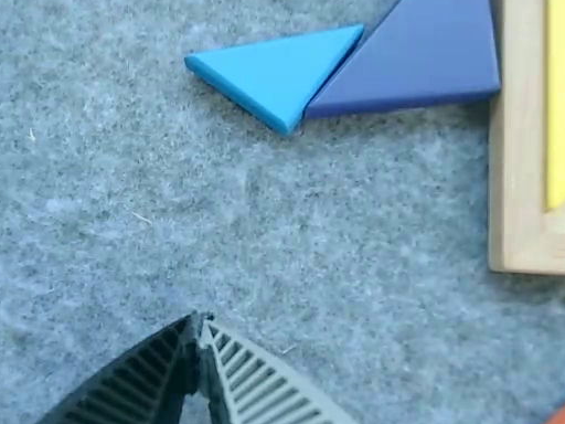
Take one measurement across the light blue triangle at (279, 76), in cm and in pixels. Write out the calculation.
Physical size ≈ 2.4 cm
Opposite edges: (273, 40), (289, 132)
Apparent size = √((289 − 273)² + (132 − 40)²) = 93 px
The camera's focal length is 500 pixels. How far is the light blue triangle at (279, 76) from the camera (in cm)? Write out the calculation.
Depth = focal length × physical size / apparent size = 500 × 2.4 / 93 = 12.9 cm
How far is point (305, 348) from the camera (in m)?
0.129
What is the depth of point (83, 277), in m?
0.138
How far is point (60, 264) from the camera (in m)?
0.139
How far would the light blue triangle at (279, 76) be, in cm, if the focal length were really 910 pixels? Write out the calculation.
Depth = focal length × physical size / apparent size = 910 × 2.4 / 93 = 23.5 cm
